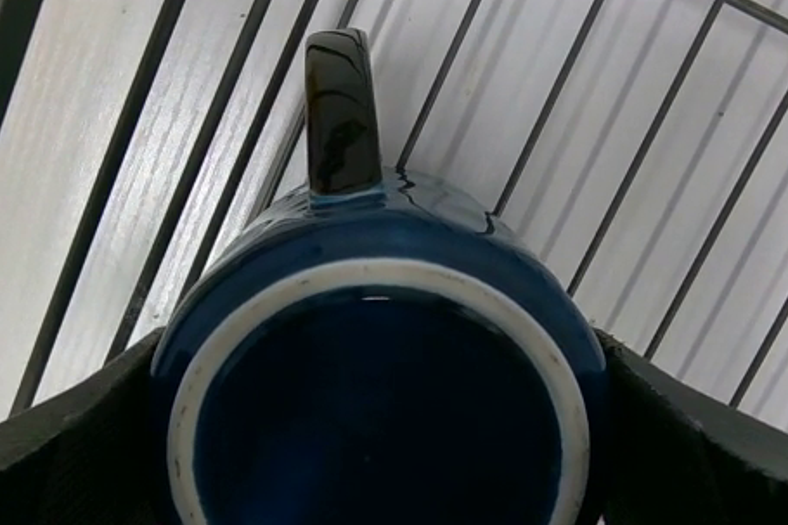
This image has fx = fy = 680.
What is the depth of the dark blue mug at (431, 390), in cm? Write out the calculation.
Actual size ≈ 6.9 cm
Edge pixels: (203, 279), (606, 476)
Apparent size = √((606 - 203)² + (476 - 279)²) = 449 px
Distance = focal length × actual size / apparent size = 680 × 6.9 / 449 = 10.4 cm
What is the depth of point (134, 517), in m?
0.11
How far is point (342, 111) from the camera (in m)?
0.12
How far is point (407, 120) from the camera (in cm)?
20.6
